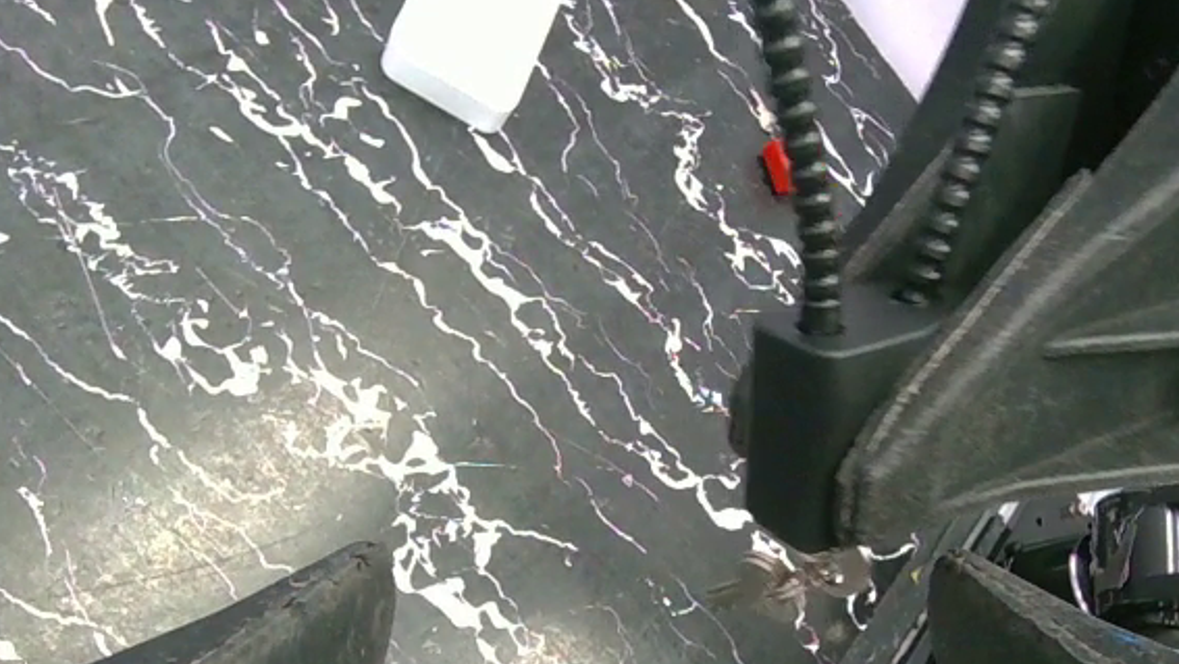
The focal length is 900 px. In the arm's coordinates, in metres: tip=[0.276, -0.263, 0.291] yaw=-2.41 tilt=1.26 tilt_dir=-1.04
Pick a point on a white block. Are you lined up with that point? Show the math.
White block: at (483, 3)
Where the gripper would land if lowered vertically: (657, 565)
Gap right in the picture ~ 0.034 m, ignoring height (the point only appears left of the landing spot because of the viewpoint)
Gap up in the picture ~ 0.349 m
Picture right, in the arm's axes = (cos(yaw), sin(yaw)) = (cos(-2.41), sin(-2.41)) = (-0.744, -0.668)
Picture up, in the arm's axes = (-sin(yaw), cos(yaw)) = (0.668, -0.744)
Move = gap right * picture right + gap up * picture up = 0.034 * (-0.744, -0.668) + 0.349 * (0.668, -0.744) = (0.208, -0.282) m
New position = tip + move = (0.276, -0.263) + (0.208, -0.282) = (0.484, -0.545) m
Length of the move = sqrt(0.208**2 + (-0.282)**2) = 0.350 m
Lined up (within 0.02 m)? 0.350 >= 0.02, so no
